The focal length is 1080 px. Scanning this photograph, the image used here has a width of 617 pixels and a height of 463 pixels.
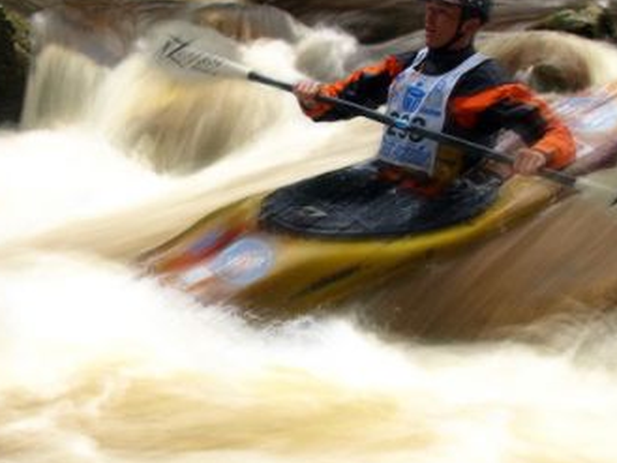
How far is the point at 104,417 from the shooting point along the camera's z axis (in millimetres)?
3914

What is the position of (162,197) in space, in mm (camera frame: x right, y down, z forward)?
(-938, -216, 6887)

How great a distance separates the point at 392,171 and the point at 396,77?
438mm

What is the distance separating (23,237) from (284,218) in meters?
1.81

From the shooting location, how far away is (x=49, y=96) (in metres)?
8.42

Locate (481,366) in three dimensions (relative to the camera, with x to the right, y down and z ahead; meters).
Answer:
(0.66, 0.53, 4.39)

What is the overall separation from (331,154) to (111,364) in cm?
310

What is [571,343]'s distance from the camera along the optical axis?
177 inches

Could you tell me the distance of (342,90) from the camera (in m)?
5.42

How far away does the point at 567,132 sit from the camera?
4.72 meters

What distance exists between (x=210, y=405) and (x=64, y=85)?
509 cm

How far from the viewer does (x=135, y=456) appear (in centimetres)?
365

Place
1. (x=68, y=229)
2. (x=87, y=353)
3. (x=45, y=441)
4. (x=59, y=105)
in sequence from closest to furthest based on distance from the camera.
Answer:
(x=45, y=441) < (x=87, y=353) < (x=68, y=229) < (x=59, y=105)

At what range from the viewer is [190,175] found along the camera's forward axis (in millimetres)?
7530

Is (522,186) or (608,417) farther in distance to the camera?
(522,186)

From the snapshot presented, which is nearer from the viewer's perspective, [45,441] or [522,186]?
[45,441]

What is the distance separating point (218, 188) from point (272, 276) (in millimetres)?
2112

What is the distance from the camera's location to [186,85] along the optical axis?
8.16m

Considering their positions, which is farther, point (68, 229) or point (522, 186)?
point (68, 229)

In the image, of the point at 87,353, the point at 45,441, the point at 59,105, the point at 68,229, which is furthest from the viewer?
the point at 59,105

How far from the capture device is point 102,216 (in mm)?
6482

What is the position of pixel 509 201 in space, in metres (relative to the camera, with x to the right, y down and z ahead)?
(0.88, -0.14, 4.98)

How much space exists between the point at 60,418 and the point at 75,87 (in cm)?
510
